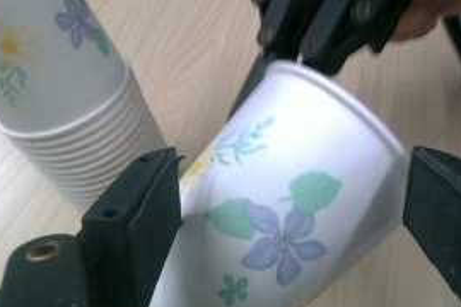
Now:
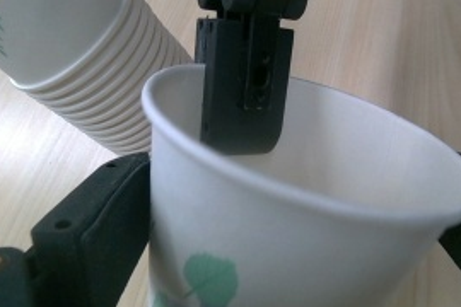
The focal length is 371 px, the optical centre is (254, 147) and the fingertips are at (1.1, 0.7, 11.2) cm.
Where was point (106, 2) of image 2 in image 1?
[112, 78]
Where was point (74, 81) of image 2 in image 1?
[69, 136]
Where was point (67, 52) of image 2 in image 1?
[69, 111]
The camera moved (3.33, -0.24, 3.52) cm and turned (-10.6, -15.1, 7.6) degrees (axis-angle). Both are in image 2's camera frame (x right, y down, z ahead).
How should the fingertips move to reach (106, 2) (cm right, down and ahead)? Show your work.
In image 1: (112, 78)
Lens distortion: small
Without the rotation = (112, 78) rotated by (10.6, 15.1, -7.6) degrees = (200, 24)
Disparity in x = 200 - 106 = 94 px
Pixels from centre = 200 - 254 = -54 px
Depth = (focal length · move right - pixels from centre · move ahead) / disparity = (371 · 3.33 - (-54) · 3.52) / 94 = (1235.43 - (-190.08)) / 94 = 1425.51 / 94 = 15.2 cm
Right of the camera = (x - centre x) · depth / focal length = (106 - 254) · 15.2 / 371 = -6.1 cm
Down from the camera = (y - centre y) · depth / focal length = (2 - 147) · 15.2 / 371 = -5.9 cm
Offset = (right, down, depth) - fingertips = (-6.1, -5.9, 15.2) - (1.1, 0.7, 11.2) = (-7.2, -6.6, 4.0) cm
Would the fingertips close on that exact spot? no
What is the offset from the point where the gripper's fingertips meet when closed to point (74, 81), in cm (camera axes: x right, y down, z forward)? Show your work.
In image 1: (69, 136)
Lens distortion: small
Without the rotation = (69, 136) rotated by (10.6, 15.1, -7.6) degrees = (173, 87)
Disparity in x = 173 - 74 = 99 px
Pixels from centre = 173 - 254 = -81 px
Depth = (focal length · move right - pixels from centre · move ahead) / disparity = (371 · 3.33 - (-81) · 3.52) / 99 = (1235.43 - (-285.12)) / 99 = 1520.55 / 99 = 15.4 cm
Right of the camera = (x - centre x) · depth / focal length = (74 - 254) · 15.4 / 371 = -7.5 cm
Down from the camera = (y - centre y) · depth / focal length = (81 - 147) · 15.4 / 371 = -2.7 cm
Offset = (right, down, depth) - fingertips = (-7.5, -2.7, 15.4) - (1.1, 0.7, 11.2) = (-8.6, -3.4, 4.2) cm
Would the fingertips close on that exact spot? no
